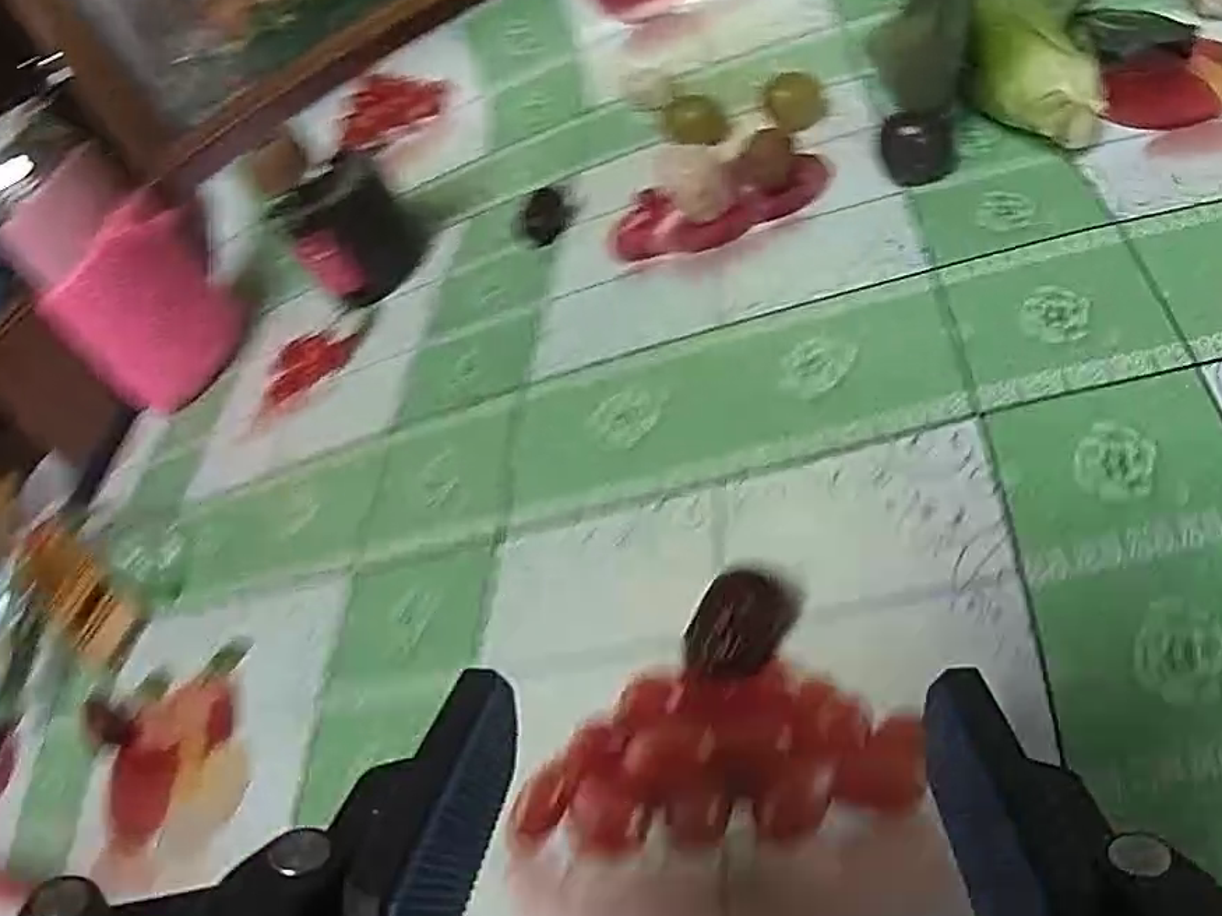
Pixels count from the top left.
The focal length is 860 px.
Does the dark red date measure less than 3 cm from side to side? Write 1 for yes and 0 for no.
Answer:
1
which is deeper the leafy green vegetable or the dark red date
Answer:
The leafy green vegetable.
